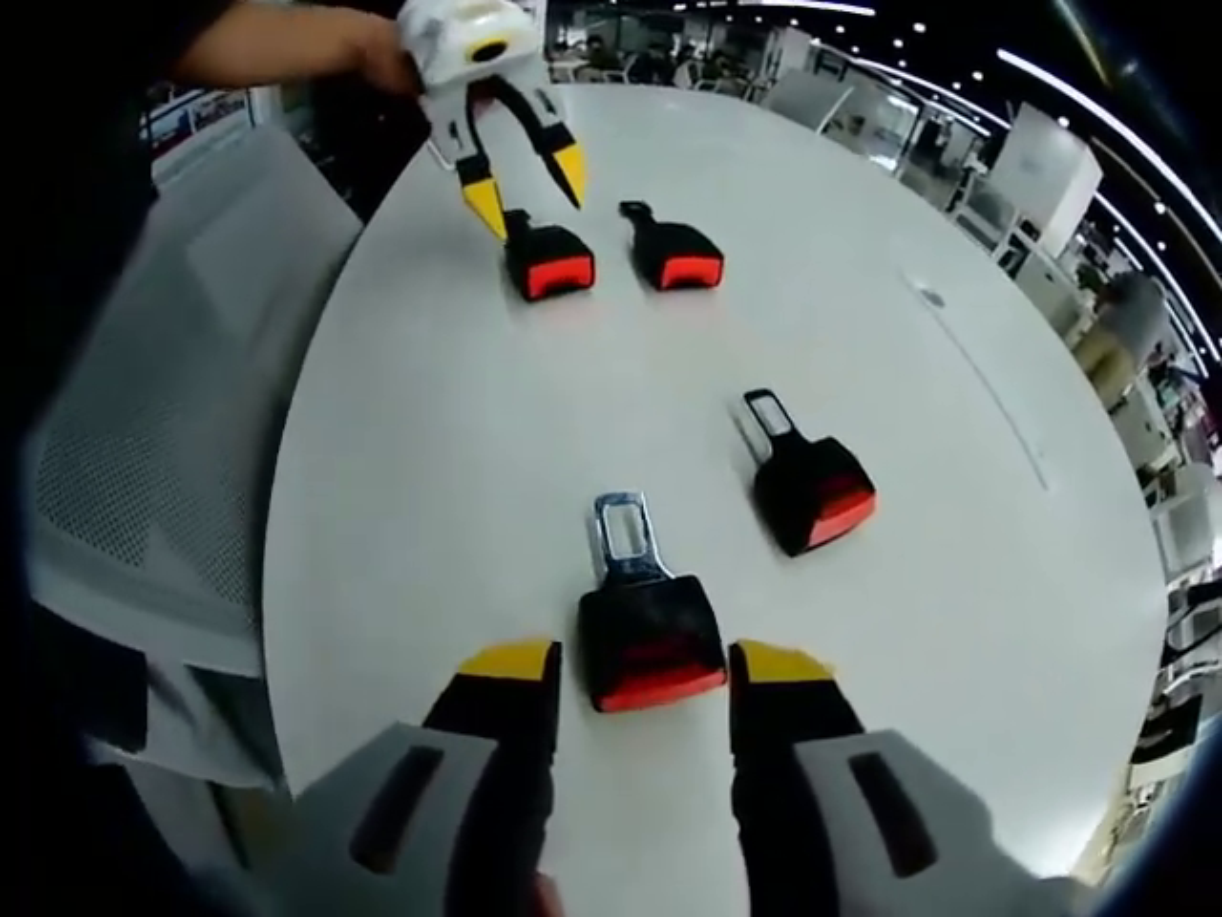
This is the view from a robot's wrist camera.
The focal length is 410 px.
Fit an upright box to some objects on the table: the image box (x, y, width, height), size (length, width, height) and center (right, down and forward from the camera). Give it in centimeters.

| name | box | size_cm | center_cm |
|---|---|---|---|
| black seat belt buckle | [579, 493, 148, 220] | [8.3, 4.8, 2.7] | [0.9, 5.3, 14.8] |

